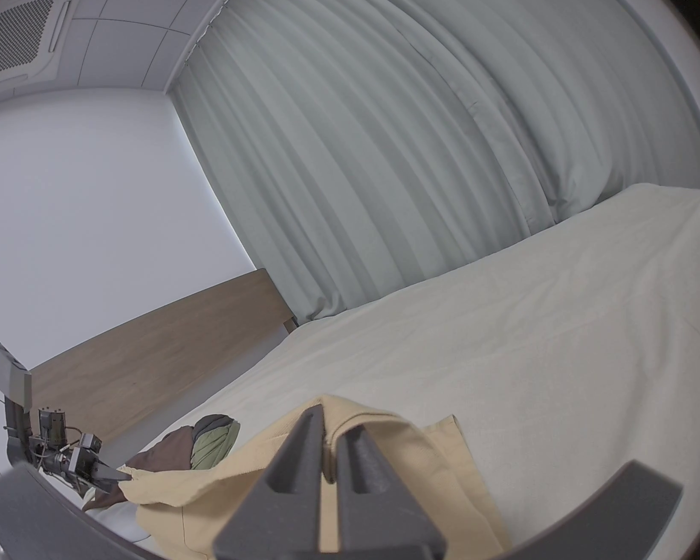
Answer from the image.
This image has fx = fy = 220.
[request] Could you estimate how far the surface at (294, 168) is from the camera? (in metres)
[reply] 1.148m
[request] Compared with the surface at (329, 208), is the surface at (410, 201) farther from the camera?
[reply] no
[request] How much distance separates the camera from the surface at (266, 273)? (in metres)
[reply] 1.413m
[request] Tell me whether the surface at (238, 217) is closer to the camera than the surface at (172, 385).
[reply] no
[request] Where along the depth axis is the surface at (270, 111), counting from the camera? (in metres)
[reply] 1.022m
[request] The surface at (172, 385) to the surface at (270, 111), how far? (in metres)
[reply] 1.485m
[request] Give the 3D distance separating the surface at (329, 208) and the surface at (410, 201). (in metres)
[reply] 0.420m
